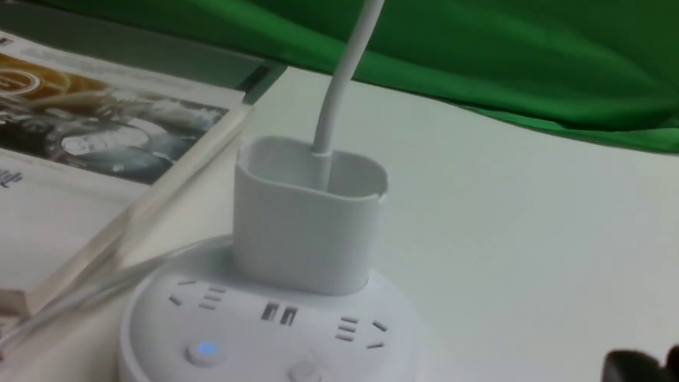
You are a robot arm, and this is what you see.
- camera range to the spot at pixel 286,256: 31.3 cm
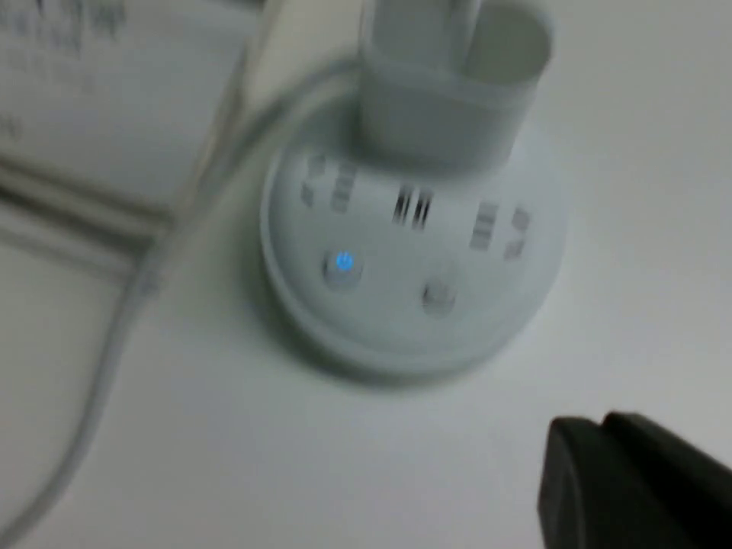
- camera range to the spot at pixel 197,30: 34.0 cm
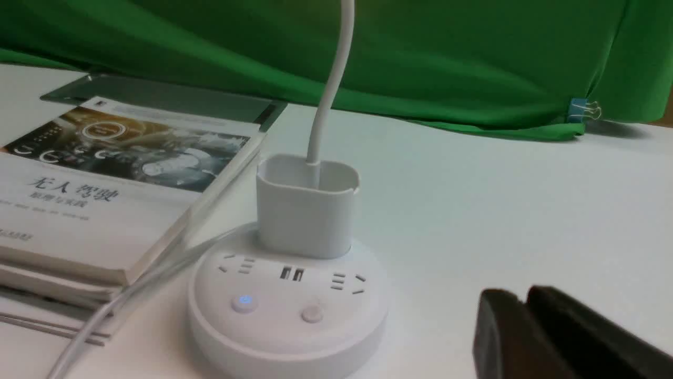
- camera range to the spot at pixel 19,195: 35.4 cm
